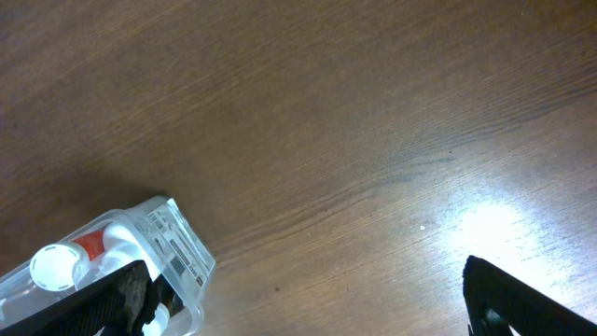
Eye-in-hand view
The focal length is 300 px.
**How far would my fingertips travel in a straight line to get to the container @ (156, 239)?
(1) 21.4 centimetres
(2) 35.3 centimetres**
1

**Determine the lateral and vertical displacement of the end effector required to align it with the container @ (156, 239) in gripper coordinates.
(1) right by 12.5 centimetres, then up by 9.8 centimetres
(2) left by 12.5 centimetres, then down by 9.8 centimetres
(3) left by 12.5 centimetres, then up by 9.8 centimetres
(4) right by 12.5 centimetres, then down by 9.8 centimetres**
2

